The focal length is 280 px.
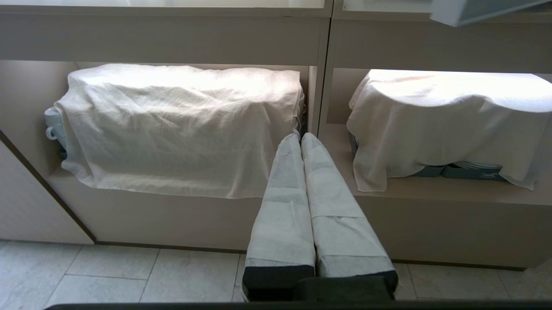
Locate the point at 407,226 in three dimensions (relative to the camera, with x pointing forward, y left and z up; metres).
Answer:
(0.915, -0.426, -0.219)

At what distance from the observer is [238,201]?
87.9 centimetres

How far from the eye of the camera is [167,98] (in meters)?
0.840

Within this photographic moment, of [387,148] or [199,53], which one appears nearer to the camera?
[199,53]

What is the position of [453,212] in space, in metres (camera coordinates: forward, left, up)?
(0.848, -0.535, -0.163)

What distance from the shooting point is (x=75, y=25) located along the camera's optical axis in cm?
52.1

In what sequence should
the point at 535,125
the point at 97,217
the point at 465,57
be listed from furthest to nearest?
the point at 97,217 > the point at 535,125 > the point at 465,57

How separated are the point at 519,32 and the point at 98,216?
4.099ft

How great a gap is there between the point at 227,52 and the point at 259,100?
0.794 feet

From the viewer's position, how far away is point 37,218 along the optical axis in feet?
3.341

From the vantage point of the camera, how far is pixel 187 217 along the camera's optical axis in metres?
0.961

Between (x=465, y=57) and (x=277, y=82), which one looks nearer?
(x=465, y=57)

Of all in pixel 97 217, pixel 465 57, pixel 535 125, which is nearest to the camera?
pixel 465 57

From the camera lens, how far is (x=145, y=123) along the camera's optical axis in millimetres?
821

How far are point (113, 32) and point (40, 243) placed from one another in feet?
3.645

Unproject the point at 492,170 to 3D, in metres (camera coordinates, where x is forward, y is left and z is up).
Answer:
(0.833, -0.643, -0.034)

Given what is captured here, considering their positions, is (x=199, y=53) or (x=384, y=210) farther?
(x=384, y=210)

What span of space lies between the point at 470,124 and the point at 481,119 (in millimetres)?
26

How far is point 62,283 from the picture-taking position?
1.054 metres

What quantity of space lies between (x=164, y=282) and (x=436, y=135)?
41.17 inches

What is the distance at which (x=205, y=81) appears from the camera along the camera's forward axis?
87.3 centimetres

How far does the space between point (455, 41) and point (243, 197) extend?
24.73 inches

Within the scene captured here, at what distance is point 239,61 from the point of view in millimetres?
553
